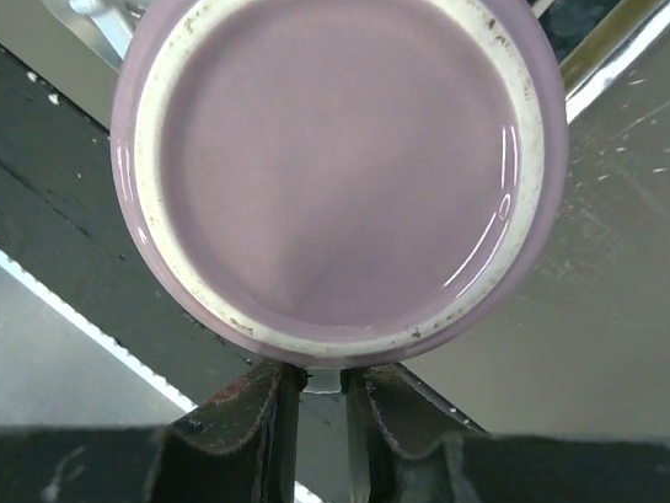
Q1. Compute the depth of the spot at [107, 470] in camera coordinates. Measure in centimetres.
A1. 3.1 centimetres

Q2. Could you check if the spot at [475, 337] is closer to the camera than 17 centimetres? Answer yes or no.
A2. no

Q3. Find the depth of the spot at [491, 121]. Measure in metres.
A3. 0.086 metres

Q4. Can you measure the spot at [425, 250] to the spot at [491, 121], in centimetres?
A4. 2.6 centimetres

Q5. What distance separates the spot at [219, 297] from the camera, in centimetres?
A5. 9.2 centimetres

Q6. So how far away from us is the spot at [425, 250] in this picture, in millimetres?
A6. 92 millimetres

